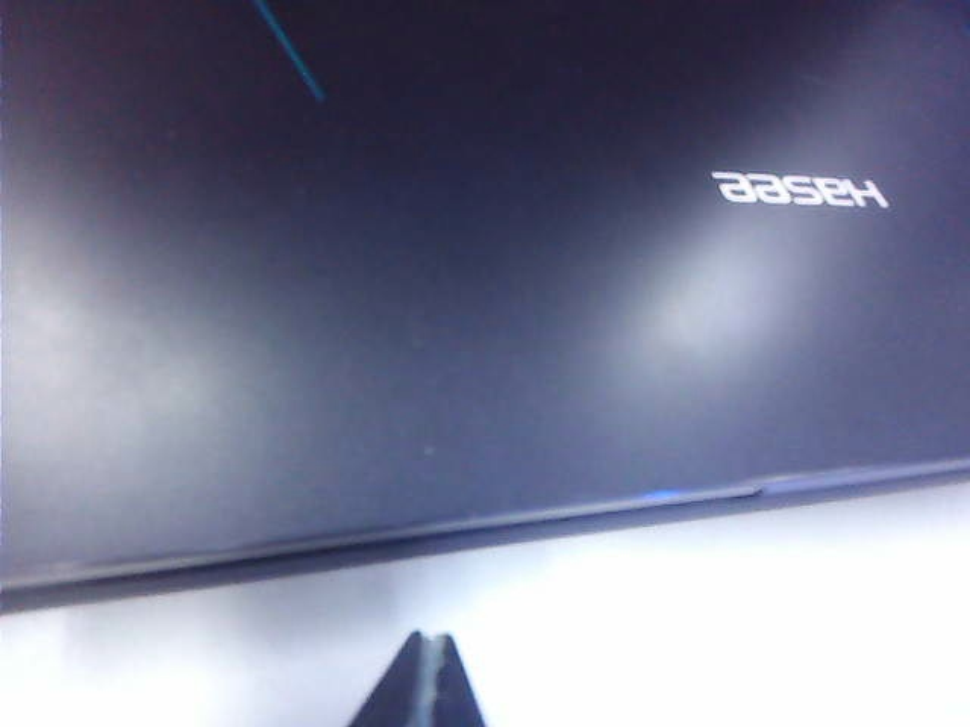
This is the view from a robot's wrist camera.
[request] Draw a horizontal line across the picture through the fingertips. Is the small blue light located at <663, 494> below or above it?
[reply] Above.
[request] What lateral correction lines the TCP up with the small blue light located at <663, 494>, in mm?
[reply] Right by 35 mm.
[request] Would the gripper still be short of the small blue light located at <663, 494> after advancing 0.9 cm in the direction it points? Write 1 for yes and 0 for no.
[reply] 1
